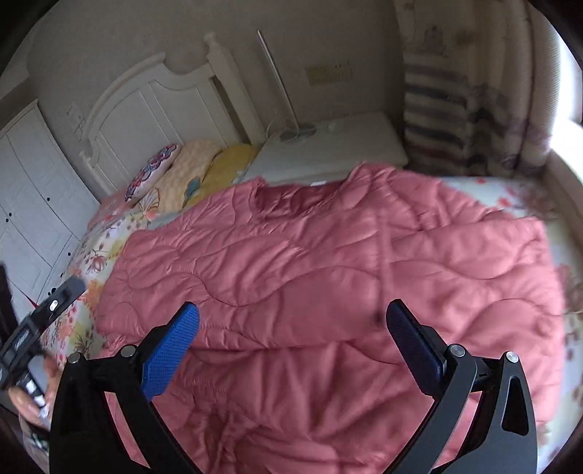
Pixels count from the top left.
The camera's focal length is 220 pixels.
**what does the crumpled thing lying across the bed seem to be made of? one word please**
fabric

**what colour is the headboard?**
the headboard is white.

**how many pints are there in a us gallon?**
8 pints

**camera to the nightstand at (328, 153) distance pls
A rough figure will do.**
27 in

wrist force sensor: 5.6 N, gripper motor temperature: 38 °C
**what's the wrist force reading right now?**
5.6 newtons

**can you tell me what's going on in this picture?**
a gripper with black fingers is held over a bed with a crumpled cover on it, in a room with a small table and a curtain in the background.

